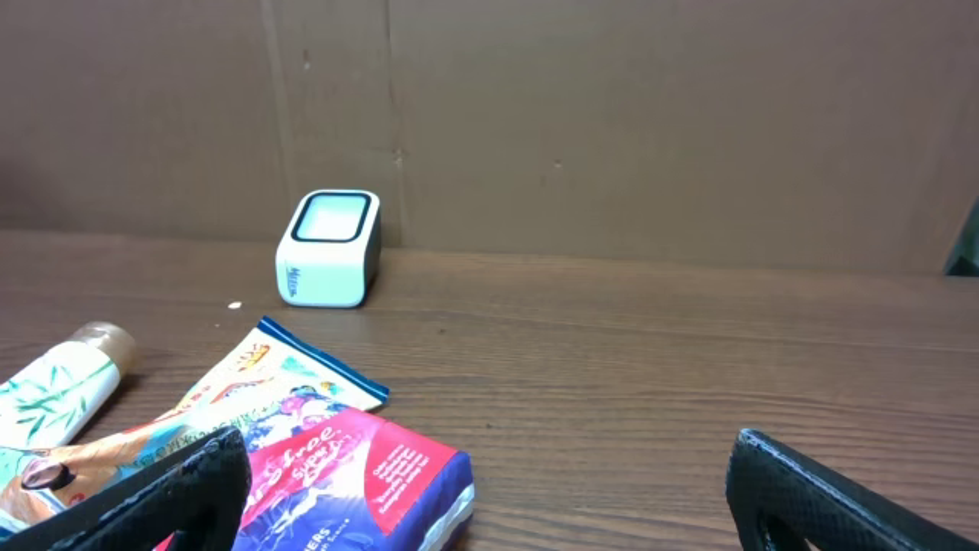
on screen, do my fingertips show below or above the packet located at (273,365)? Below.
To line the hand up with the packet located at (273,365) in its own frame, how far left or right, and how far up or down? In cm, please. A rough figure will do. Left by 15 cm, down by 14 cm.
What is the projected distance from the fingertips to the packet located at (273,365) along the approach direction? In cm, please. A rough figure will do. About 22 cm.
